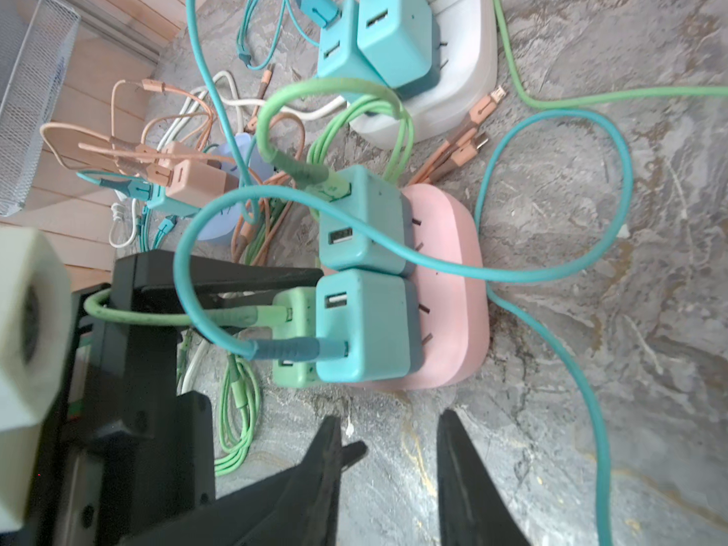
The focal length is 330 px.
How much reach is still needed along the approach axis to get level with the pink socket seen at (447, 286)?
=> Approx. 6.6 centimeters.
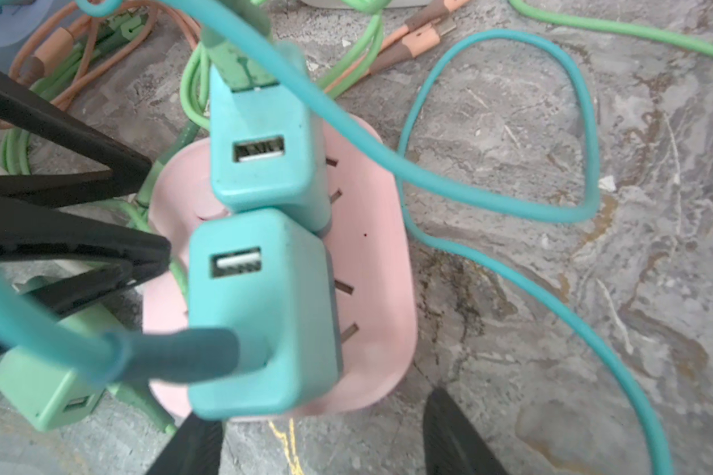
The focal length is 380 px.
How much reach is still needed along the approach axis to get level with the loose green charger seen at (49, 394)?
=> Approx. 3.4 centimeters.
